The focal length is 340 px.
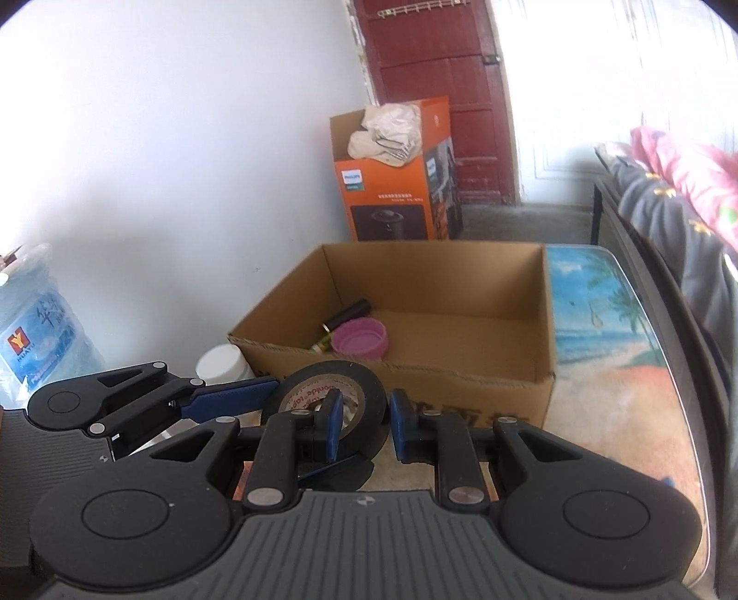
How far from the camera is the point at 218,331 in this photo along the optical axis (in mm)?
1039

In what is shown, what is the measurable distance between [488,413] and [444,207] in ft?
4.431

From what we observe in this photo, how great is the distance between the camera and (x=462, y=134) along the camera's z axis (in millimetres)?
1764

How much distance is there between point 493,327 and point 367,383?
317mm

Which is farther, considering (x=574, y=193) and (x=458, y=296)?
(x=574, y=193)

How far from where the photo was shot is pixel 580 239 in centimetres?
142.6

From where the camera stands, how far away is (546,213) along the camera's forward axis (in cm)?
170.8

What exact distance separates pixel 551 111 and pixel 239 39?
1587mm

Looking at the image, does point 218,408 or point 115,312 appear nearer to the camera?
point 218,408

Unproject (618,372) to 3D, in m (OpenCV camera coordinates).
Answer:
(0.284, 0.065, 0.310)

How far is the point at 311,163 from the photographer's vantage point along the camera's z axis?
1380 millimetres

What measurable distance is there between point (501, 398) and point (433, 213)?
1230mm

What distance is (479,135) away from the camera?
5.666 feet

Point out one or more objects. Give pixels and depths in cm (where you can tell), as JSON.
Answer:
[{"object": "pink lid", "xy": [360, 342], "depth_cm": 43.9}, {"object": "beach-print cover", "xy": [614, 342], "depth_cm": 34.8}, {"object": "white-capped jar", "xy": [220, 365], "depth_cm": 30.7}, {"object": "water jug", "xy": [37, 337]}, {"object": "box", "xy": [415, 296], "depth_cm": 46.7}, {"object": "orange carton", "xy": [397, 185], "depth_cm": 131.7}]

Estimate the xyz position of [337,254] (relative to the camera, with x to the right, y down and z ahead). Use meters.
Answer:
(-0.040, -0.085, 0.476)

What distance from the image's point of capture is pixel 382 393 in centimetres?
14.6

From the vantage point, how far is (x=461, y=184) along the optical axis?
1.955m
